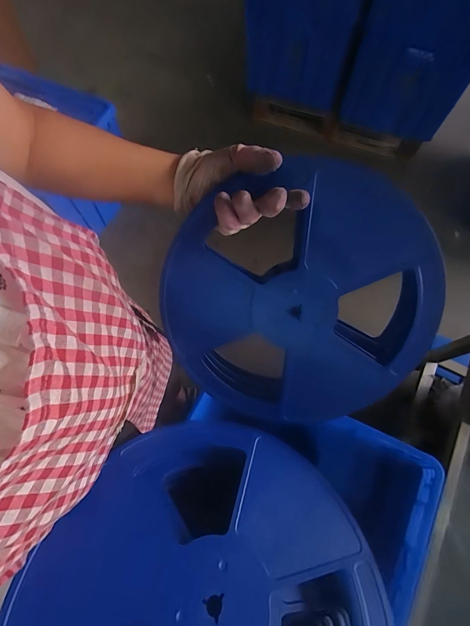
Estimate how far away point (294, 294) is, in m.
0.368
